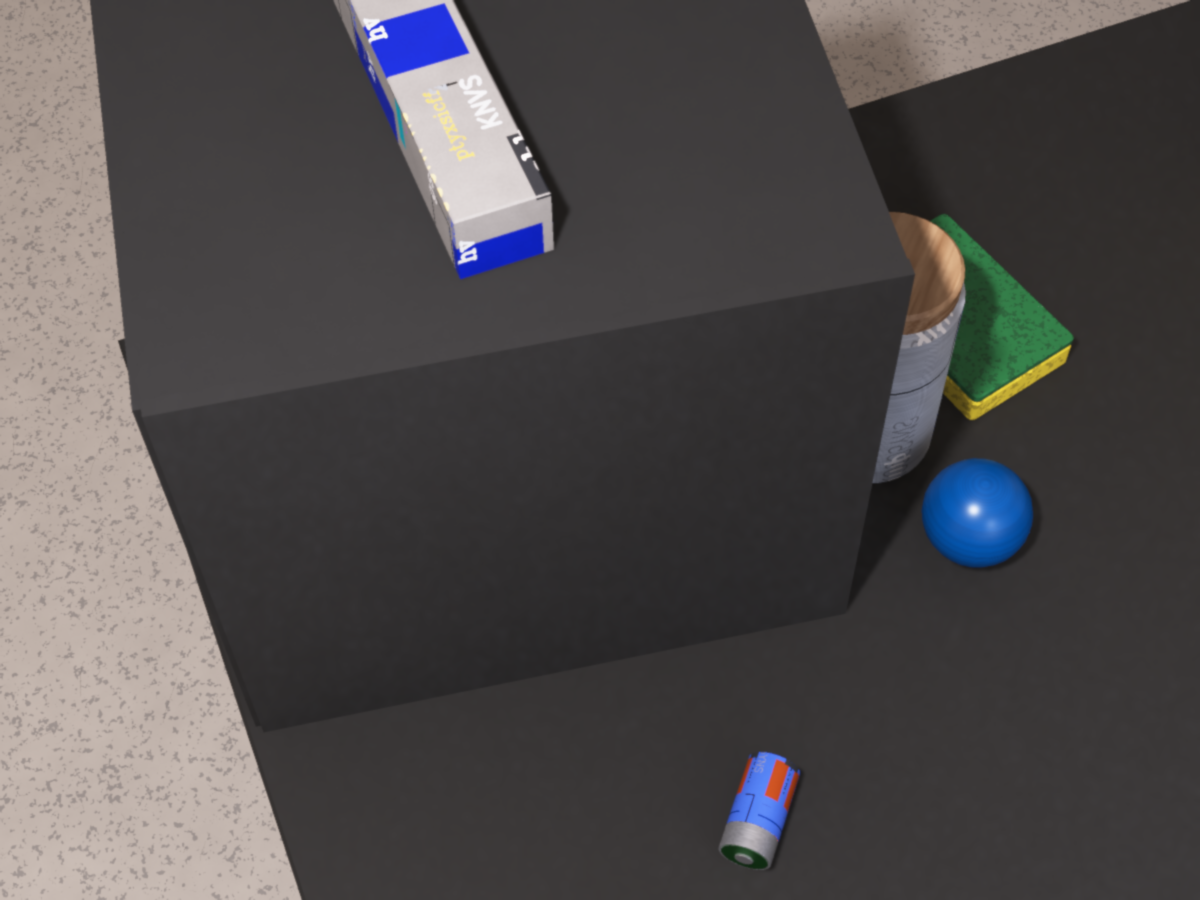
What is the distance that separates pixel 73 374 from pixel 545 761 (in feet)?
3.35

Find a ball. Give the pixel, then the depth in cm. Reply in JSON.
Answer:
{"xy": [977, 512], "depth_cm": 95.3}

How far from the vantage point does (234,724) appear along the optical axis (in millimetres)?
1609

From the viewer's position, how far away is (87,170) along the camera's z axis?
6.404ft

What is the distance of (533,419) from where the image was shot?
2.525 ft

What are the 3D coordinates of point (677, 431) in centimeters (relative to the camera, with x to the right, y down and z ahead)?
(3.3, -0.8, 80.1)

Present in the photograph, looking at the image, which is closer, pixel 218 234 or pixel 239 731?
pixel 218 234

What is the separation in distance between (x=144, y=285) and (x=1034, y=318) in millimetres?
523

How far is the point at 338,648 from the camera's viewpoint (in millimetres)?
894

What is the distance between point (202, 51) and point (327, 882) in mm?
393

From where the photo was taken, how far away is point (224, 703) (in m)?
1.62

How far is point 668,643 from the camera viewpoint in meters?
0.96

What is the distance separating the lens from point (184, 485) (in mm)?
754

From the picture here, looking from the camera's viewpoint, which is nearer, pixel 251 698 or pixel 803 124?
pixel 803 124

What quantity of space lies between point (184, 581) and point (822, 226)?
1.06 m

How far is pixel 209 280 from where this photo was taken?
747mm

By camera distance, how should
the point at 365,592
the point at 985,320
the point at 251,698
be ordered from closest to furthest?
the point at 365,592 < the point at 251,698 < the point at 985,320

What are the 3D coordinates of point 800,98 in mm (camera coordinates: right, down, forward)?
(85, -148, 796)
